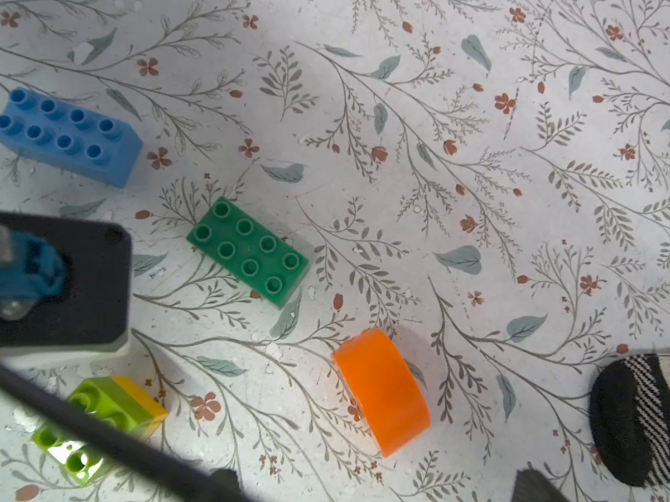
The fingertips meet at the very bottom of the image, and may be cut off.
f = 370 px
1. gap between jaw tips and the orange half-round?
~10.0 centimetres
